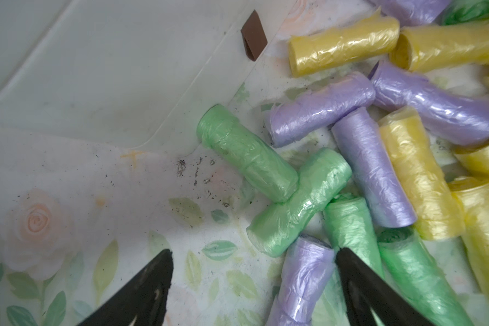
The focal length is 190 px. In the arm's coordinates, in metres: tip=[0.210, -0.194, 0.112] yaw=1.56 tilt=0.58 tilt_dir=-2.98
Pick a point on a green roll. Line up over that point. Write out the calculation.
Green roll: pixel (269, 173)
Where the gripper would land: (268, 221)
Error right in the image ≈ 0.002 m
Error up in the image ≈ 0.043 m
Image right, in the arm's axes = (cos(yaw), sin(yaw)) = (cos(1.56), sin(1.56)) = (0.011, 1.000)
Image up, in the arm's axes = (-sin(yaw), cos(yaw)) = (-1.000, 0.011)
Move = error right × image right + error up × image up = 0.002 × (0.011, 1.000) + 0.043 × (-1.000, 0.011) = (-0.043, 0.002) m
Target = tip + move = (0.210, -0.194) + (-0.043, 0.002) = (0.167, -0.192) m
Length of the move = √((-0.043)² + 0.002²) = 0.043 m
Lined up already (within 0.02 m)? 0.043 ≥ 0.02, so no
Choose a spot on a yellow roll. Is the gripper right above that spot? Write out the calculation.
Yellow roll: pixel (438, 224)
Where the gripper would land: (268, 221)
Error right in the image ≈ 0.147 m
Error up in the image ≈ 0.001 m
Image right, in the arm's axes = (cos(yaw), sin(yaw)) = (cos(1.56), sin(1.56)) = (0.011, 1.000)
Image up, in the arm's axes = (-sin(yaw), cos(yaw)) = (-1.000, 0.011)
Move = error right × image right + error up × image up = 0.147 × (0.011, 1.000) + 0.001 × (-1.000, 0.011) = (0.001, 0.147) m
Target = tip + move = (0.210, -0.194) + (0.001, 0.147) = (0.211, -0.047) m
Length of the move = √(0.001² + 0.147²) = 0.147 m
Lined up (within 0.02 m)? 0.147 ≥ 0.02, so no
